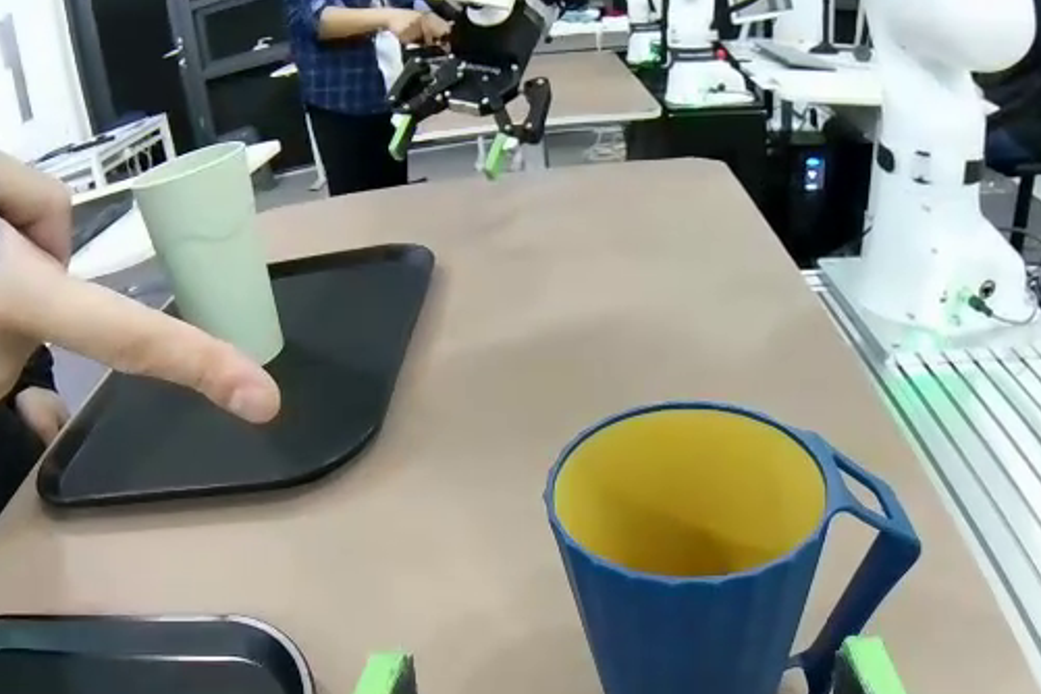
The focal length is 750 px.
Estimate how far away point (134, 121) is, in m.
3.384
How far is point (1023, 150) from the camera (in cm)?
210.2
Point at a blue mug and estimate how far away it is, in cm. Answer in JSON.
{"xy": [695, 510], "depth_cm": 24.1}
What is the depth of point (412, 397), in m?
0.459
